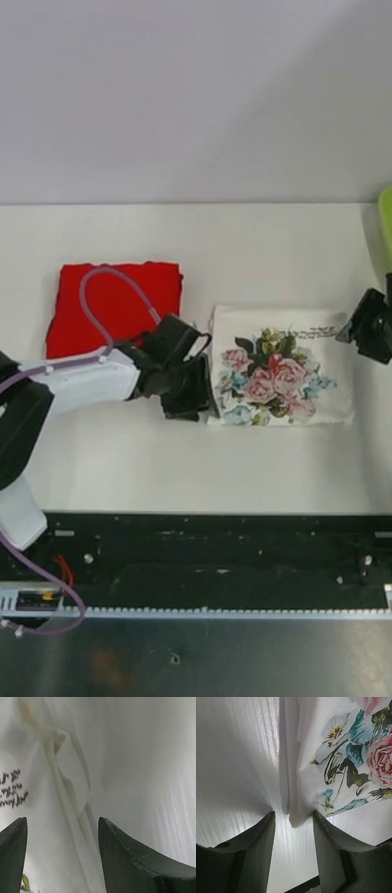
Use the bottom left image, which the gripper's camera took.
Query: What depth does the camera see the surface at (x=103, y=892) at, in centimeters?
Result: 18.9 cm
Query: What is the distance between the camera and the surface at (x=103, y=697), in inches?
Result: 5.9 in
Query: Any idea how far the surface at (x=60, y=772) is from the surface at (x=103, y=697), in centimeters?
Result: 5.7 cm
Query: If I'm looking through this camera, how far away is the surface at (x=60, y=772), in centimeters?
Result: 16.8 cm
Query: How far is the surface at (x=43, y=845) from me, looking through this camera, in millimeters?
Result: 174 mm
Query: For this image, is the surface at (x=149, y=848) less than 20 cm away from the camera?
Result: yes
